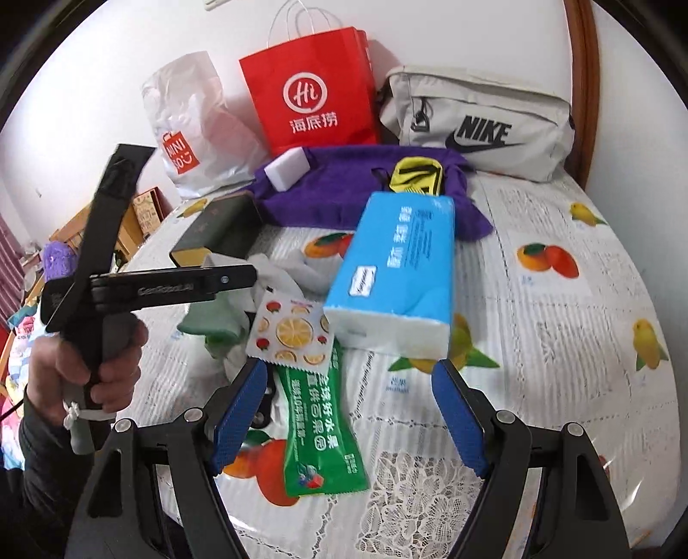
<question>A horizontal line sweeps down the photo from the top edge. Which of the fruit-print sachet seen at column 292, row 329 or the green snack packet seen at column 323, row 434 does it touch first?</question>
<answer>The fruit-print sachet</answer>
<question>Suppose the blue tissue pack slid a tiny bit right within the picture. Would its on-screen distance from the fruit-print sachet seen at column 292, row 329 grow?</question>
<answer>Yes</answer>
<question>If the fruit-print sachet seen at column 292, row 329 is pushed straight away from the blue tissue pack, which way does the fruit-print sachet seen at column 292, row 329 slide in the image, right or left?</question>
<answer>Left</answer>
